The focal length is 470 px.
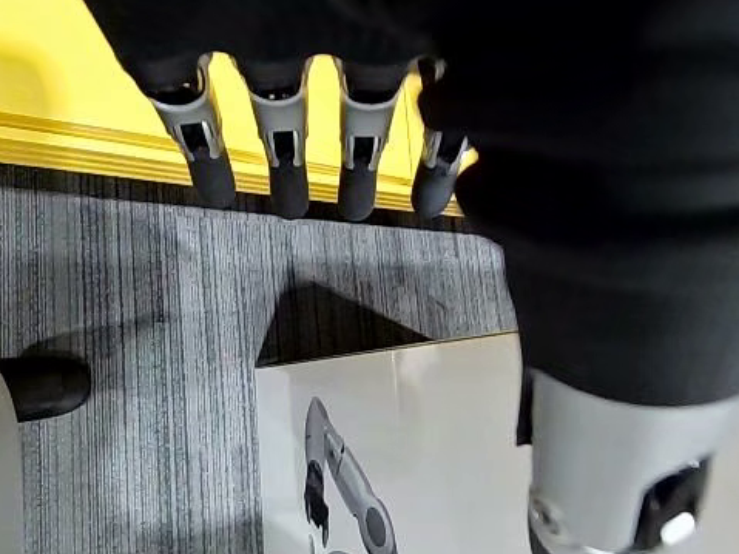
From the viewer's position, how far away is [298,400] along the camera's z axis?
1.542 ft

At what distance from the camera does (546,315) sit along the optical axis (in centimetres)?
6.7

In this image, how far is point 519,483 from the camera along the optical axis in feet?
0.750

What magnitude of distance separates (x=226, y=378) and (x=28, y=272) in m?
0.248

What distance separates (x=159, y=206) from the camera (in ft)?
1.927

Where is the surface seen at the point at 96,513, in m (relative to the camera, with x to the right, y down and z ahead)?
(-0.298, 0.257, 0.470)

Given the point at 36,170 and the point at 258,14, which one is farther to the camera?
the point at 36,170

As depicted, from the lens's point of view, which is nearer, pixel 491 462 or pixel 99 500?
pixel 491 462

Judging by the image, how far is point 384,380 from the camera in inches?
13.06

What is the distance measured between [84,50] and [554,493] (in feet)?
1.489

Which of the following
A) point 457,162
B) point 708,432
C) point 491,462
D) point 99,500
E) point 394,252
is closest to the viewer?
point 708,432

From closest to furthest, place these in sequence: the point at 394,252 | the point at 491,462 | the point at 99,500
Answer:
the point at 491,462 → the point at 99,500 → the point at 394,252

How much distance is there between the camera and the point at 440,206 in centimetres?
17.1

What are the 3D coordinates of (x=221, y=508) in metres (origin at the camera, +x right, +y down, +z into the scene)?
(-0.182, 0.283, 0.536)

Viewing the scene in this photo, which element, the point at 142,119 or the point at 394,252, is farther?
the point at 394,252

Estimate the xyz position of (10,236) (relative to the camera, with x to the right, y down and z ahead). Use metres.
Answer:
(-0.398, -0.044, 0.501)

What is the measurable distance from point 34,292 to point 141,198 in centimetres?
16.4

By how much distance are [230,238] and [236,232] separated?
1.3 cm

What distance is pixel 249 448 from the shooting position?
570 mm

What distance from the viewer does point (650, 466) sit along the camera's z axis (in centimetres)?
7.3

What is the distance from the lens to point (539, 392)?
7.6 cm

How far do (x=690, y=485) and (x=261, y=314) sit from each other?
0.575 metres

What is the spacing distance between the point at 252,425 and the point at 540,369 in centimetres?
56.4
